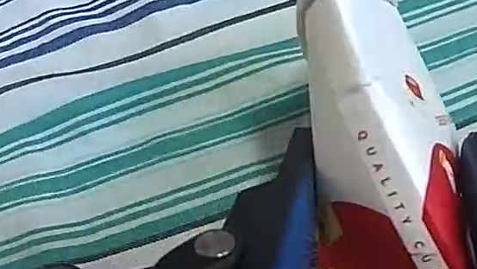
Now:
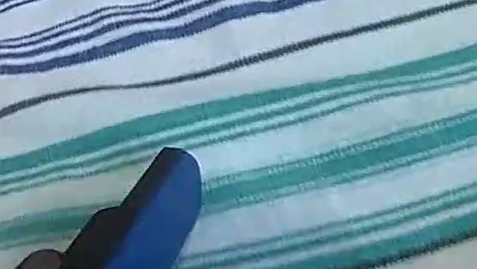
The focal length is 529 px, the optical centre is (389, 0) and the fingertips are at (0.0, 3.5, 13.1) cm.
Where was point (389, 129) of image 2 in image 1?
[284, 88]
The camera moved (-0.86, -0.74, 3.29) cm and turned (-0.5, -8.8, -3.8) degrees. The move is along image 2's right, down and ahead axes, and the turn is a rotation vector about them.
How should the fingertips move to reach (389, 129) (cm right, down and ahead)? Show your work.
Same point in image 1: (284, 88)
Lens distortion: small
Without the rotation = (284, 88) rotated by (0.5, 8.8, 3.8) degrees = (361, 77)
Parallax in y = 77 − 129 = -52 px
Pixels from centre = 77 − 0 = 77 px
Depth = (focal length × move down − pixels from centre × move ahead) / parallax = (529 × (-0.74) − 77 × 3.29) / (-52) = (-391.46 − 253.33) / (-52) = -644.79 / (-52) = 12.4 cm
Right of the camera = (x − centre x) × depth / focal length = (389 − 389) × 12.4 / 529 = 0.0 cm
Down from the camera = (y − centre y) × depth / focal length = (129 − 0) × 12.4 / 529 = 3.0 cm
From the fingertips = (right, down, depth) − fingertips = (0.0, 3.0, 12.4) − (0.0, 3.5, 13.1) = (0.0, -0.5, -0.7) cm
Between the fingers? yes
